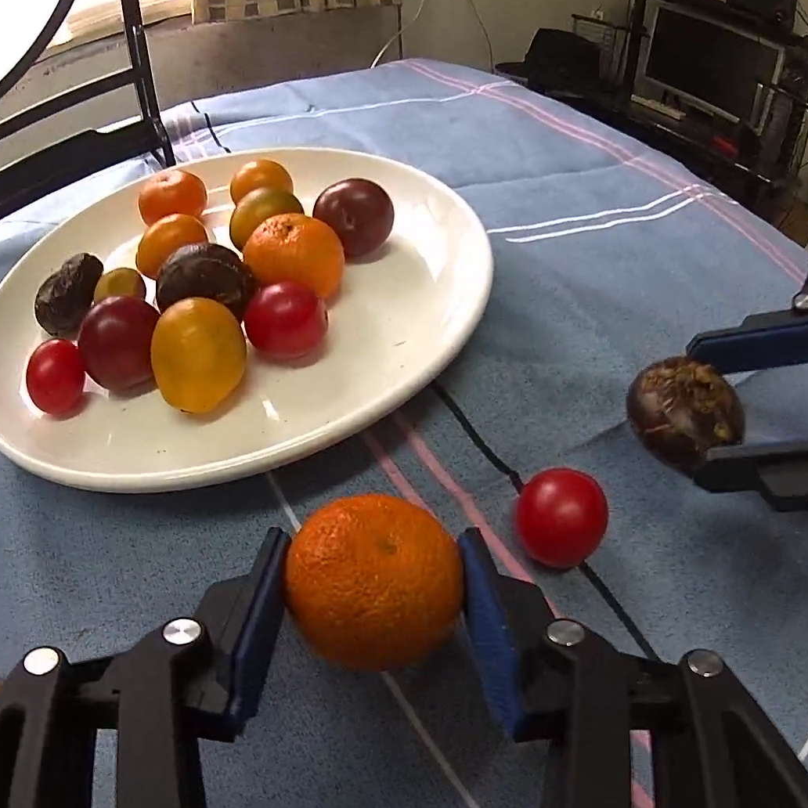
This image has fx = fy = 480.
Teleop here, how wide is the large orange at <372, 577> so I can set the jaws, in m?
0.040 m
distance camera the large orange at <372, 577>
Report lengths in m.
0.097 m
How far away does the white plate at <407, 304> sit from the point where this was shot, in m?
0.210 m
